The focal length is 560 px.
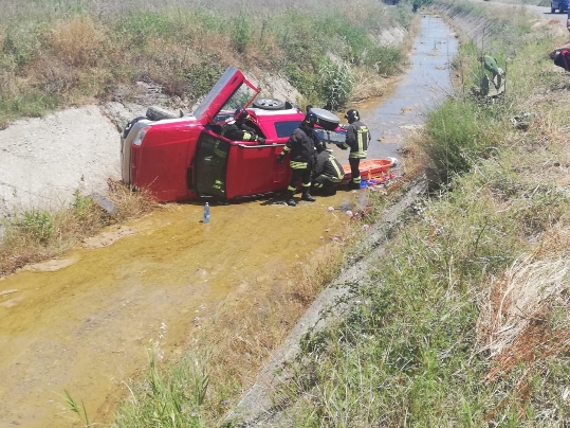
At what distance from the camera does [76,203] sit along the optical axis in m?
8.46

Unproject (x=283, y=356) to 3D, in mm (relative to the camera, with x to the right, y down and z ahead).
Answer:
(-1, 1120, 4517)

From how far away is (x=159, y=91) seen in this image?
1200cm

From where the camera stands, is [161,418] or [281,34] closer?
[161,418]

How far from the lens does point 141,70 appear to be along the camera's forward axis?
1195 cm

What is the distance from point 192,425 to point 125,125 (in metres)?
7.98

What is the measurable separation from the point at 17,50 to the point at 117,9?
4.04 m

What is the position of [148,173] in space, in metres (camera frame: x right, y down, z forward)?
(-2.06, -0.63, 8.65)

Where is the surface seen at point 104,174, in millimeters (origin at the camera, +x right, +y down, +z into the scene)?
(-3051, -686, 9710)

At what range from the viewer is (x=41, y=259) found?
7.60 meters

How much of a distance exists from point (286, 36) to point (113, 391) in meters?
14.1

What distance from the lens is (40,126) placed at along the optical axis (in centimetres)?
948

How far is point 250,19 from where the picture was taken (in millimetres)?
17119

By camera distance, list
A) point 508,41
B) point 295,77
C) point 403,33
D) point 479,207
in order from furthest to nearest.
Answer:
point 403,33
point 508,41
point 295,77
point 479,207

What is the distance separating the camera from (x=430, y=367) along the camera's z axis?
3234 millimetres

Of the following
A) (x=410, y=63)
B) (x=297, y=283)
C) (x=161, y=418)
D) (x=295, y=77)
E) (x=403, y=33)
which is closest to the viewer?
(x=161, y=418)

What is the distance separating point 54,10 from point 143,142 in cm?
662

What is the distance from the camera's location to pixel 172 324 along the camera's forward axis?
6217 millimetres

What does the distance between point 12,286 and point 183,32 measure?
8.61m

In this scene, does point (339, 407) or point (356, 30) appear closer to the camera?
point (339, 407)

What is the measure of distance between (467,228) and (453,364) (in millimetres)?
1643

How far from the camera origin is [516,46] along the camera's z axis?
17.2 m
